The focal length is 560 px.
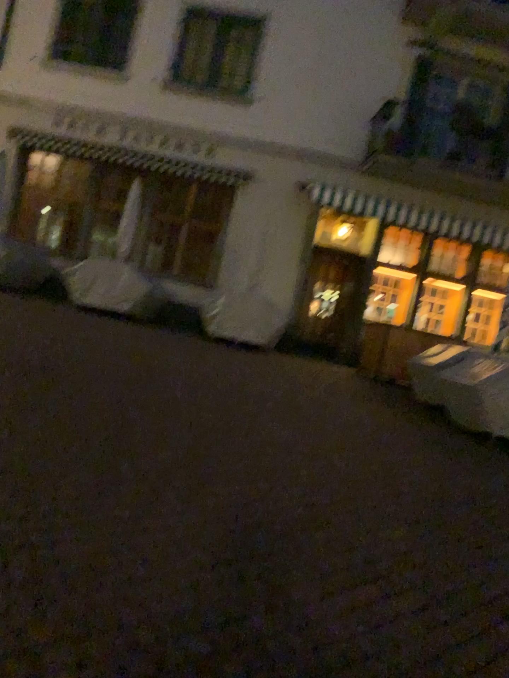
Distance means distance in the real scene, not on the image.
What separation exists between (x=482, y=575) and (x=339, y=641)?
3.57ft

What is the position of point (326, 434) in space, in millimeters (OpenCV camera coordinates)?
(580, 823, 4516)

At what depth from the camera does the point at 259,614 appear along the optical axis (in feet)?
6.91

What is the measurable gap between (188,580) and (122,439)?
134 centimetres

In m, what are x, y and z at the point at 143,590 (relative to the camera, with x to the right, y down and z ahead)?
(-0.42, 0.98, 2.14)

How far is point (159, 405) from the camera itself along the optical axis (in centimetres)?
417

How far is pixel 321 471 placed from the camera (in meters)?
3.76

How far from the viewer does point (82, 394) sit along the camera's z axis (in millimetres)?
3896

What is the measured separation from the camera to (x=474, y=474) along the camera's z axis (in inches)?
171

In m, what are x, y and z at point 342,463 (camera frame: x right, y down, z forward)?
(0.62, 0.92, 3.95)

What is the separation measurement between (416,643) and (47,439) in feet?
6.96

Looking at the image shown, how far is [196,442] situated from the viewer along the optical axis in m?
3.82

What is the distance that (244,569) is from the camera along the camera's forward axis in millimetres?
2428

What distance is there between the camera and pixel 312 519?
3129mm

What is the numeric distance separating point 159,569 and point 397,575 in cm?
119

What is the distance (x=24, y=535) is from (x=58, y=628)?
0.54 m

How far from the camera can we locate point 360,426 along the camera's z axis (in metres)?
4.91
